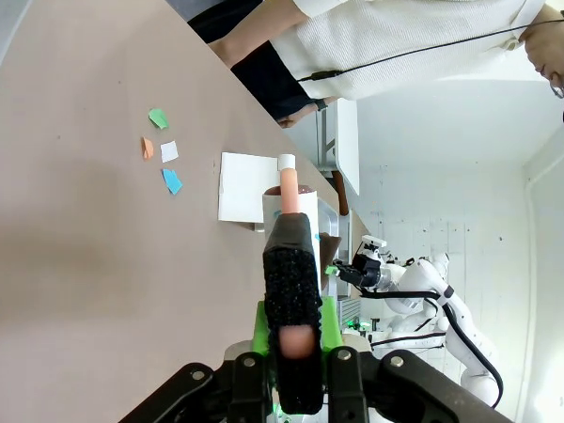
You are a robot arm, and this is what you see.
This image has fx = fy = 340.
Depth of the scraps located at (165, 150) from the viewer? Depth: 0.374 metres.
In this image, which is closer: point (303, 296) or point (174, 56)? The closer one is point (303, 296).
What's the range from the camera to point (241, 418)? I'd say 0.079 metres.
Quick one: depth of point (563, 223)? Depth: 2.674 metres.
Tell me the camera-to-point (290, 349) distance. Point (290, 349) sits about 0.110 metres away.
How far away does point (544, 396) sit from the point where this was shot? It's about 2.437 metres away.
